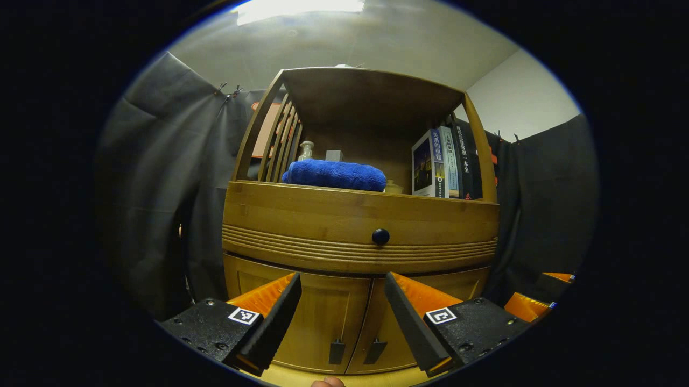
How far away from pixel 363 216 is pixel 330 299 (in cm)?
16.7

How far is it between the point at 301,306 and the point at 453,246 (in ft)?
0.937

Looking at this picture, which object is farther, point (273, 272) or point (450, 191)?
point (450, 191)

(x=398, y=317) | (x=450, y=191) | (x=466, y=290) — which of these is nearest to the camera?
(x=398, y=317)

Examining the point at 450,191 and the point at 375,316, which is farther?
the point at 450,191

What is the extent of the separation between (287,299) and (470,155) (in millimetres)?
504

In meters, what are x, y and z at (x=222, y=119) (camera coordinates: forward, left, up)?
(0.612, 0.606, 0.426)

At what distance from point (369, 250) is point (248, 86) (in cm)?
107.3

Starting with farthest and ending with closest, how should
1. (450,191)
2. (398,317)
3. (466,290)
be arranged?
(450,191) → (466,290) → (398,317)

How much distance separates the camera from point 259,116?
32.6 cm

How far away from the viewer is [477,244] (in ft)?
0.774

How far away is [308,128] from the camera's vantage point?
65.5 cm

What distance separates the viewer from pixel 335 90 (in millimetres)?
435

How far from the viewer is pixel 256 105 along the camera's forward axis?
0.642 meters

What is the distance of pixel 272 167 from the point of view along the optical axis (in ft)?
1.496

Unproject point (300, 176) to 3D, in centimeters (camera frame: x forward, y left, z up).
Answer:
(28.8, 7.8, 3.8)

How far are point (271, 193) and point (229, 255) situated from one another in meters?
0.155

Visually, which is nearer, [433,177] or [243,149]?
[243,149]

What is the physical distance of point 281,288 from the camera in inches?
4.37

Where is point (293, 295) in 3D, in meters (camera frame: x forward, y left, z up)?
(0.116, 0.043, -0.095)

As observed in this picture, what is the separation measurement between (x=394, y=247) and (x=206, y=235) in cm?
67.9

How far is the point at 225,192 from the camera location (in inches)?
22.38

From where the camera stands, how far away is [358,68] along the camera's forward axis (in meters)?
0.334
